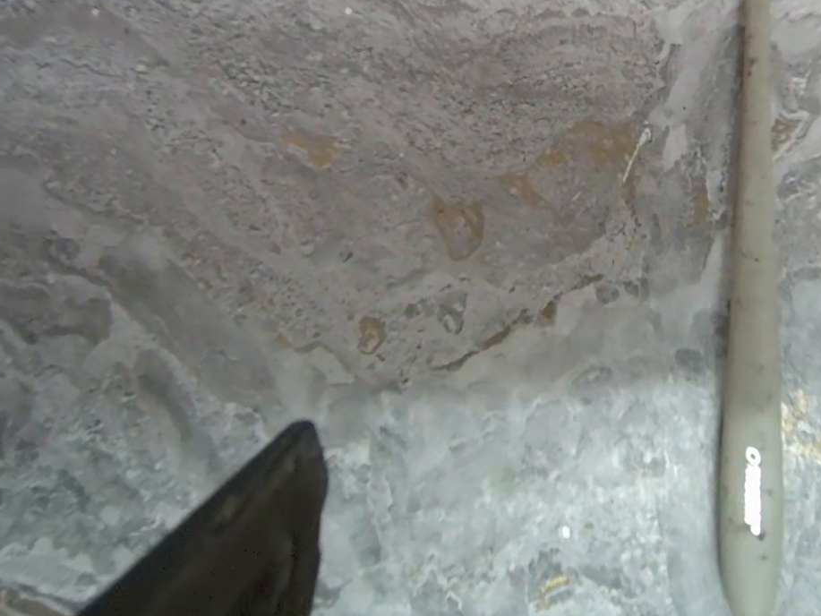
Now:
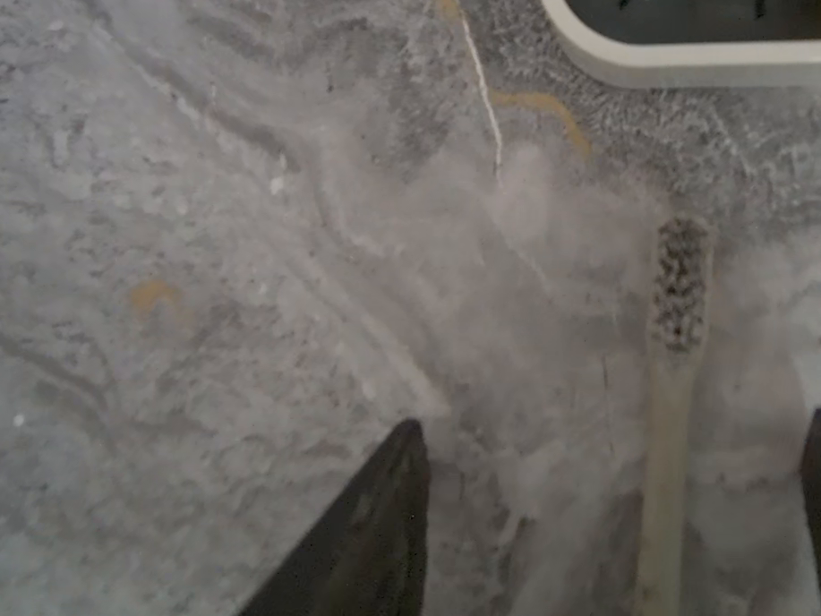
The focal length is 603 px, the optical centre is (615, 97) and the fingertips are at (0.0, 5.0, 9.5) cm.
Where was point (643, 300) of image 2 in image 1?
out of view
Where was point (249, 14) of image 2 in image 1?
out of view
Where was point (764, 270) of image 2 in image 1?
out of view
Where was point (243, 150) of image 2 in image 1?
out of view
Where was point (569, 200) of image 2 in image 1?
out of view
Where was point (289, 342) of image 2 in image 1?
out of view
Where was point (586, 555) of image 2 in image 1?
[711, 61]
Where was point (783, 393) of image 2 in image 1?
out of view
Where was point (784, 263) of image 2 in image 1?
out of view
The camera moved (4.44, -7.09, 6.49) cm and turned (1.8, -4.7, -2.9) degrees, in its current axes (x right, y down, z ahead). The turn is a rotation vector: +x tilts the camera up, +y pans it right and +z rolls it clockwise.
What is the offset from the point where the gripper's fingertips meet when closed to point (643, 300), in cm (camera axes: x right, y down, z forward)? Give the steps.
Match in image 1: out of view, so can't triangulate
Depth ≈ 10.0 cm
Right of the camera ≈ 0.5 cm
Down from the camera ≈ 3.2 cm
Offset = (right, down, depth) - fingertips = (0.5, 3.2, 10.0) - (0.0, 5.0, 9.5) = (0.5, -1.8, 0.5) cm
Between the fingers? maybe
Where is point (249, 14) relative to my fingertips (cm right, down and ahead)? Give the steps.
Match in image 1: out of view, so can't triangulate
Depth ≈ 10.8 cm
Right of the camera = (x - centre x) · depth / focal length = (249 - 615) · 10.8 / 603 = -6.6 cm
Down from the camera = (y - centre y) · depth / focal length = (14 - 97) · 10.8 / 603 = -1.5 cm
Offset = (right, down, depth) - fingertips = (-6.6, -1.5, 10.8) - (0.0, 5.0, 9.5) = (-6.6, -6.5, 1.3) cm
Between the fingers? no
